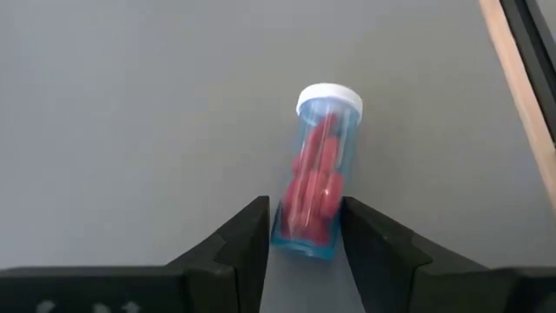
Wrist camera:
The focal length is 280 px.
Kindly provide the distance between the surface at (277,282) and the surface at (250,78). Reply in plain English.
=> distance from the surface at (277,282) to the surface at (250,78) is roughly 3.7 inches
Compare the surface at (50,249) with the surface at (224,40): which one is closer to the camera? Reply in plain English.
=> Measured from the camera, the closer of the surface at (50,249) and the surface at (224,40) is the surface at (50,249).
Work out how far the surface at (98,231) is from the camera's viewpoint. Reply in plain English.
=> From the lens, the surface at (98,231) is about 4.4 inches away.
